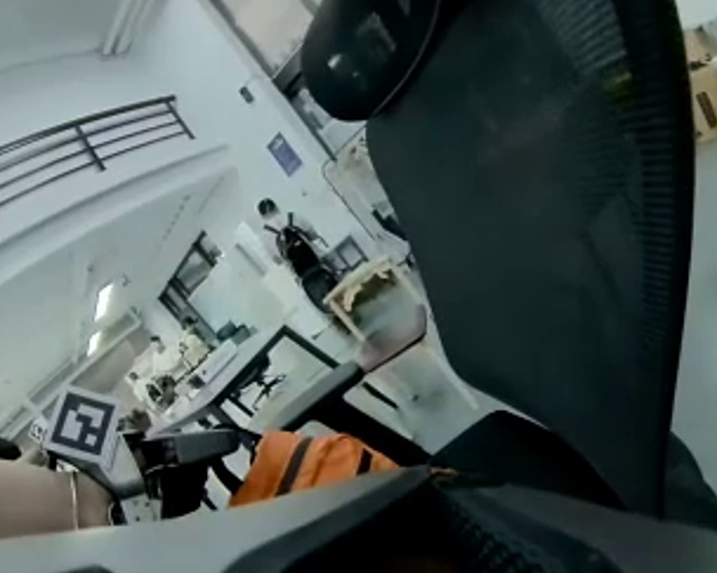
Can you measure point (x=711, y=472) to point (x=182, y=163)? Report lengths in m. roughly 4.793 meters
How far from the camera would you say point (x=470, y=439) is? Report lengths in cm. The camera is 61.7 centimeters from point (x=470, y=439).
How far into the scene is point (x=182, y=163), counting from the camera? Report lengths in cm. It's about 391.8 centimeters away.
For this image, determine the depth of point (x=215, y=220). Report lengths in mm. I'd estimate 5074 millimeters.
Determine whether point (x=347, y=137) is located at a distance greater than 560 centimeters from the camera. nope
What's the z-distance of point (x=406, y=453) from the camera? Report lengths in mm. The depth is 669 millimeters.
